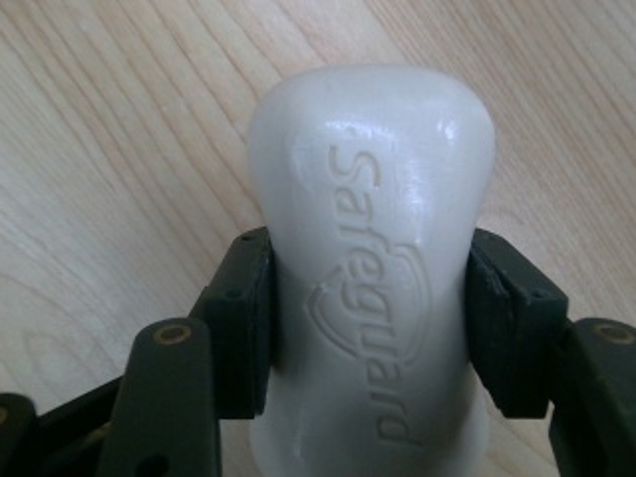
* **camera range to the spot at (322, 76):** 7.6 cm
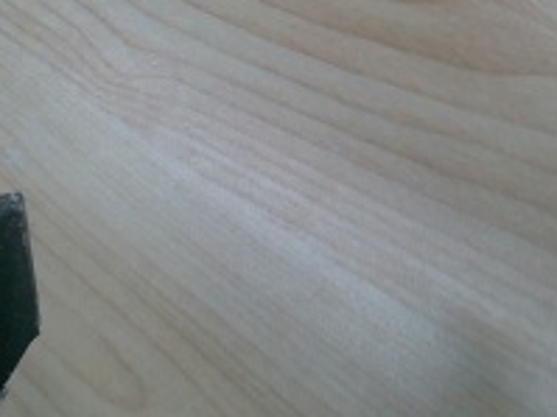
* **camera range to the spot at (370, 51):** 15.6 cm
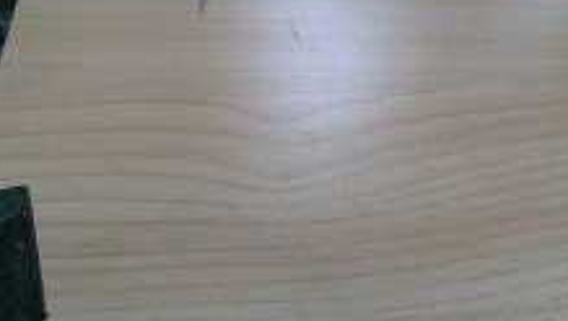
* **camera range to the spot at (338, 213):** 18.2 cm
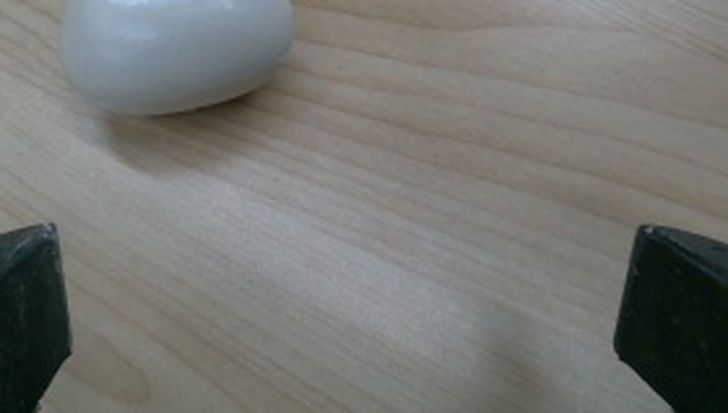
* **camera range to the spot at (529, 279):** 12.5 cm
